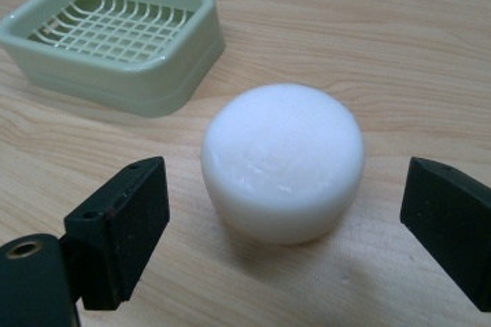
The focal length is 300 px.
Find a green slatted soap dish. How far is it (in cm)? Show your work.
Position in the image: (124, 52)
Edges: (11, 57), (217, 57)
Apparent size = 217 - 11 = 206 px
Real size ≈ 12.2 cm
Depth = focal length × real size / apparent size = 300 × 12.2 / 206 = 17.8 cm
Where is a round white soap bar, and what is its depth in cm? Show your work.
Position in the image: (281, 157)
Edges: (202, 164), (362, 164)
Apparent size = 362 - 202 = 160 px
Real size ≈ 6.0 cm
Depth = focal length × real size / apparent size = 300 × 6.0 / 160 = 11.2 cm
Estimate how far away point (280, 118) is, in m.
0.120
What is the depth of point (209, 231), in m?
0.134
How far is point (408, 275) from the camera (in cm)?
11.9
